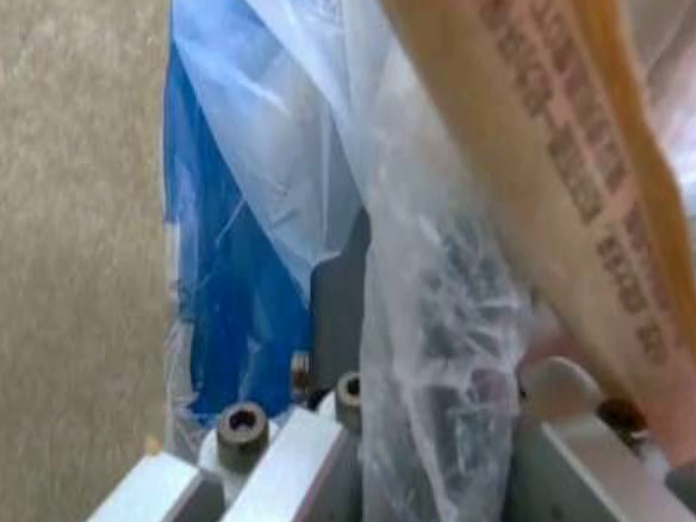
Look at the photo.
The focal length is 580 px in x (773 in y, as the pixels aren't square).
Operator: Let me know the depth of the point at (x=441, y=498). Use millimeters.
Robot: 93 millimeters
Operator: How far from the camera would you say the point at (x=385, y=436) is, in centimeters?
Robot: 9.4 centimeters
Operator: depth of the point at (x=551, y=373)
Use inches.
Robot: 4.0 inches
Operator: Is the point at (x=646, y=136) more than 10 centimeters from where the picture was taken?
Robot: no
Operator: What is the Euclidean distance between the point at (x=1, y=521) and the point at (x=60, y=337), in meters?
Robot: 0.097 meters
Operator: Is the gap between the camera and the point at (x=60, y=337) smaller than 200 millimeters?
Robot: no
